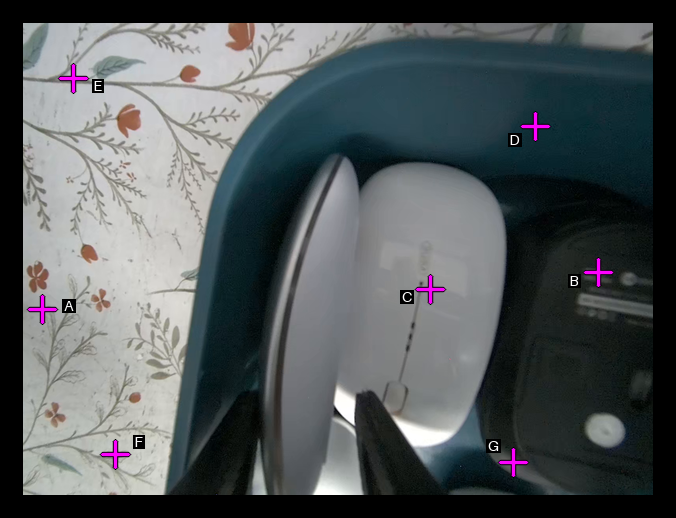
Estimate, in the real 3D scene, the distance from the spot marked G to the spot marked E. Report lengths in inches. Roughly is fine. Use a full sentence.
The actual distance between the spot marked G and the spot marked E is close to 10 in.
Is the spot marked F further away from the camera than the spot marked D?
Yep.
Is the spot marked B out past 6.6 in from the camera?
Nope.
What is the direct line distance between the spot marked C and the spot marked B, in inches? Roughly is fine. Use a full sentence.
The spot marked C and the spot marked B sit about 2 in from each other.
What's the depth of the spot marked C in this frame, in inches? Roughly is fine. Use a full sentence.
The depth at the spot marked C is 4 in.
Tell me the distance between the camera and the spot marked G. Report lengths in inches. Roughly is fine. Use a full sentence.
Seen from the camera, the spot marked G lies at a depth of 4 in.
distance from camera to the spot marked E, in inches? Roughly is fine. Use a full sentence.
The spot marked E lies at roughly 5 in from the camera.
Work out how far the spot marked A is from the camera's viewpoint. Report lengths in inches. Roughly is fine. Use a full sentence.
The range from the camera to the spot marked A is 5 in.
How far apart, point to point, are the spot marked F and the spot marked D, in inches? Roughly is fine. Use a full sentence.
The segment joining the spot marked F and the spot marked D has a length of 9 in.
